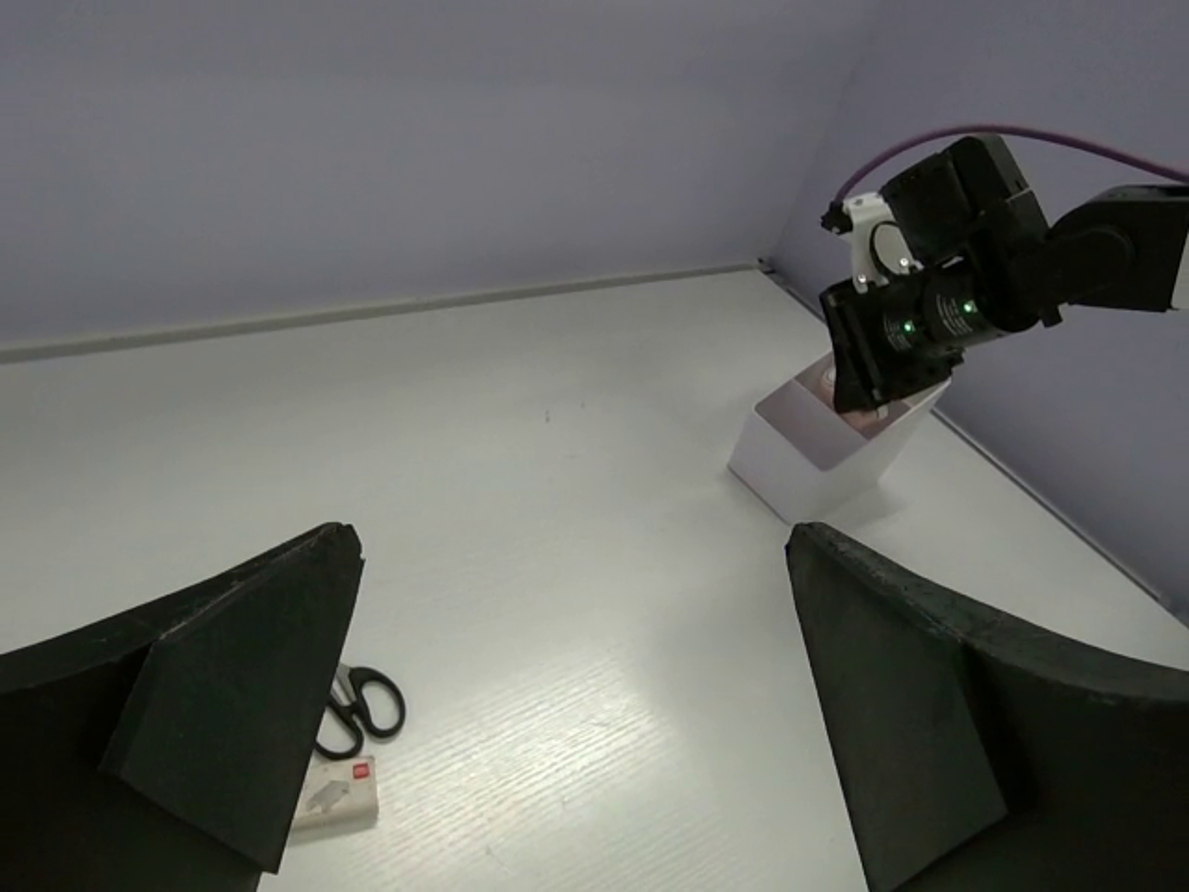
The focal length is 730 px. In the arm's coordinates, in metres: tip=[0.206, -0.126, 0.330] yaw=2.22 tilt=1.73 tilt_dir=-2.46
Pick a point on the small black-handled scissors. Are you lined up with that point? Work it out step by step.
Small black-handled scissors: at (348, 707)
Going straight down, the gripper lands: below the picture
Error right in the picture ~ -0.076 m
Error up in the picture ~ 0.126 m
Picture right, in the arm's axes = (cos(yaw), sin(yaw)) = (cos(2.22), sin(2.22)) = (-0.605, 0.797)
Picture up, in the arm's axes = (-sin(yaw), cos(yaw)) = (-0.797, -0.605)
Move = error right * picture right + error up * picture up = -0.076 * (-0.605, 0.797) + 0.126 * (-0.797, -0.605) = (-0.054, -0.137) m
New position = tip + move = (0.206, -0.126) + (-0.054, -0.137) = (0.152, -0.263) m
Length of the move = sqrt((-0.054)**2 + (-0.137)**2) = 0.147 m
Lined up (within 0.02 m)? 0.147 >= 0.02, so no
